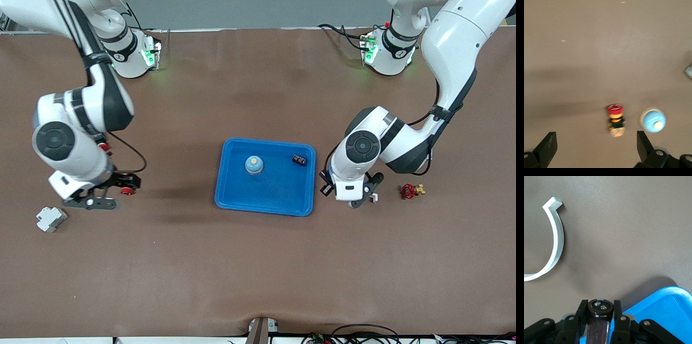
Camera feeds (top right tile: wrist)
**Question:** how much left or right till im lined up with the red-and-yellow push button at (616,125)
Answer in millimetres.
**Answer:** About 38mm right.

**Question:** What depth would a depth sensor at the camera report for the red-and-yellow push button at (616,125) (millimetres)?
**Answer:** It's 343mm away.

